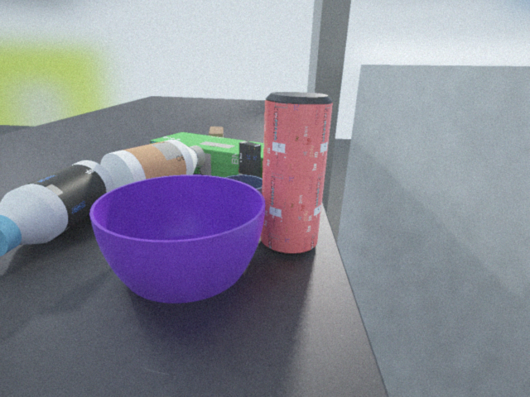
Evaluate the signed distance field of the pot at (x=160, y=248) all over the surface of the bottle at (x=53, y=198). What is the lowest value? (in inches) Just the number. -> 2.2
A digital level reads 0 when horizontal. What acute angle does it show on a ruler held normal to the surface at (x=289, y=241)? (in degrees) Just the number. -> 0
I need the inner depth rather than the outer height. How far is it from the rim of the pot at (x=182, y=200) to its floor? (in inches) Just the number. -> 2.1
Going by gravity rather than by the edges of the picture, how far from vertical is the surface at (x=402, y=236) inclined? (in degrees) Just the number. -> 0
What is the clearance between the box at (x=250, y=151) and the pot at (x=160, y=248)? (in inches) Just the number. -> 4.7
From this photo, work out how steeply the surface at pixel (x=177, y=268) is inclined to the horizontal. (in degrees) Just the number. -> 80
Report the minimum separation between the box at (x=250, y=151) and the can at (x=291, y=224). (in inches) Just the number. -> 4.4
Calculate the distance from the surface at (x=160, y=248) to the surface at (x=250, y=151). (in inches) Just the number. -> 9.7
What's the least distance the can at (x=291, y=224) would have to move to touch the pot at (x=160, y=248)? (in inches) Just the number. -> 0.3
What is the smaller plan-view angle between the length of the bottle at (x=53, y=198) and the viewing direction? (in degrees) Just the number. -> 6
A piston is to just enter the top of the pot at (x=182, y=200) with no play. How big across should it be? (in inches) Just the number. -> 4.8
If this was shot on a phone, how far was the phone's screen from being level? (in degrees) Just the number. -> 68
